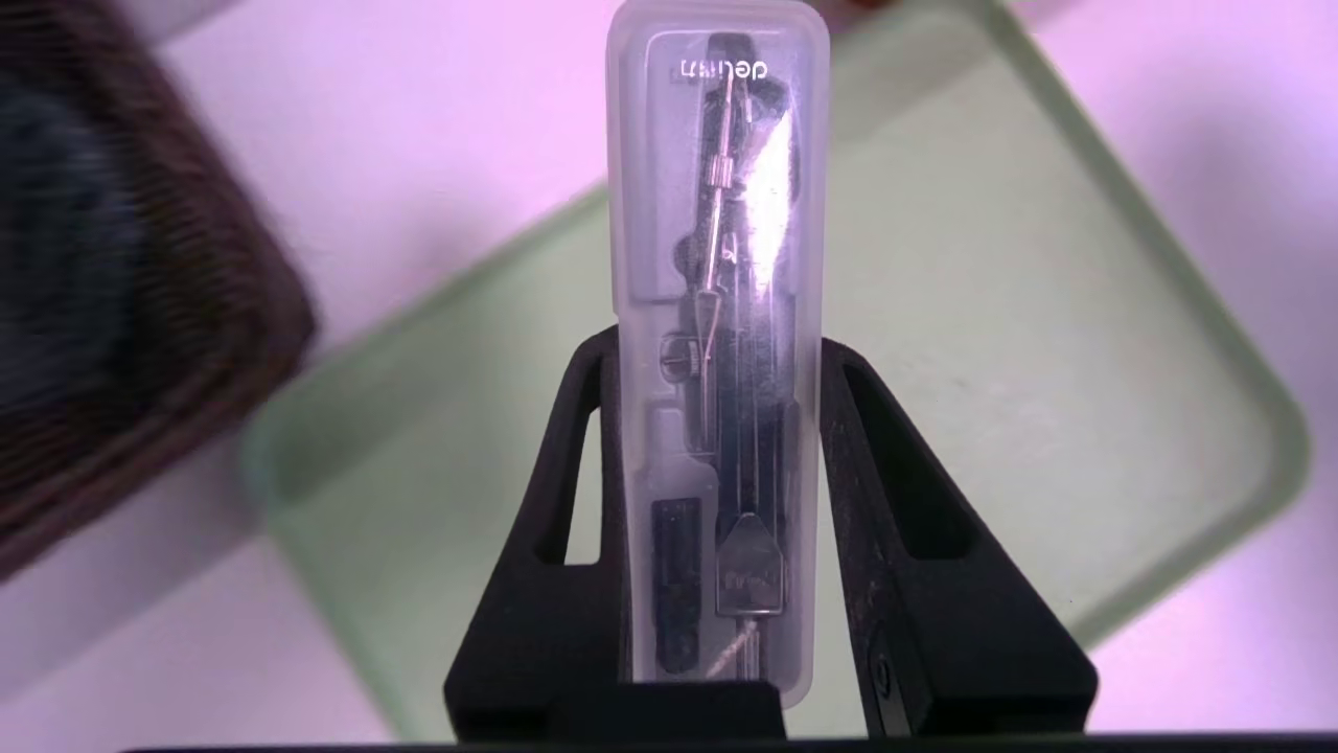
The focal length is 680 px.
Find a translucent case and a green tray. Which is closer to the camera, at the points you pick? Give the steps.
Translucent case: at (717, 64), depth ≈ 11.1 cm
Green tray: at (1084, 385), depth ≈ 28.6 cm
Comparison: 11.1 < 28.6
Answer: translucent case
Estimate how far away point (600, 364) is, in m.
0.121
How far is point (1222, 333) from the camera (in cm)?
28.9
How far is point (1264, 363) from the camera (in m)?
0.289
